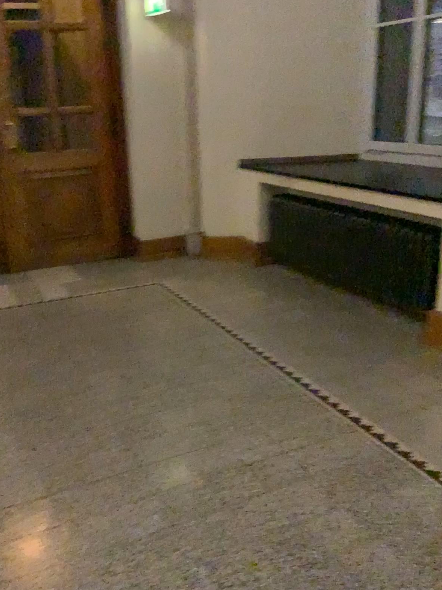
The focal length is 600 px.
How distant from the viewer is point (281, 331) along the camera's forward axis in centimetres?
397

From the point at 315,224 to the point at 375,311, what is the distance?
96cm

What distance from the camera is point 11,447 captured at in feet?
8.90

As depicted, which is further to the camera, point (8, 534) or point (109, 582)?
point (8, 534)

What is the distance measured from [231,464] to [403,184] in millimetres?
2606

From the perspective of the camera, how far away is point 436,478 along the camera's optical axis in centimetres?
245

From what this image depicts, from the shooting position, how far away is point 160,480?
2473 mm

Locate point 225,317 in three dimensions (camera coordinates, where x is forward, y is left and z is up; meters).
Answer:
(4.22, -0.03, -0.16)

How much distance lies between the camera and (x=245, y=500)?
234cm

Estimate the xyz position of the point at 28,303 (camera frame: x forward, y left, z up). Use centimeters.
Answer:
(459, 149, -6)

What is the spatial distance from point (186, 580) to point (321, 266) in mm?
3306

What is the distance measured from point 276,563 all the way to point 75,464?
996 mm

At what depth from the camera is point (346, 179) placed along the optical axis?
4.67 m

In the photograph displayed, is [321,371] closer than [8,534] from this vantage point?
No

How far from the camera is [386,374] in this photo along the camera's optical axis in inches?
132

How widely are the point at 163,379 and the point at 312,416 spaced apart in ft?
2.88

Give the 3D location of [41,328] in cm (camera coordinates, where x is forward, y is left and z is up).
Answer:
(409, 123, -23)

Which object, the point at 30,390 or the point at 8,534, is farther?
the point at 30,390

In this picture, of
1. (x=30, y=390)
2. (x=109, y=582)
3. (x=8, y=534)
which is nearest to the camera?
(x=109, y=582)

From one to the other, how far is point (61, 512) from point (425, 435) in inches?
63.1

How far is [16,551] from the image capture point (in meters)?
2.09

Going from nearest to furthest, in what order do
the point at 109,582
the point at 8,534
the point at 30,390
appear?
the point at 109,582, the point at 8,534, the point at 30,390

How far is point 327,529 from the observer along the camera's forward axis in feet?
7.16
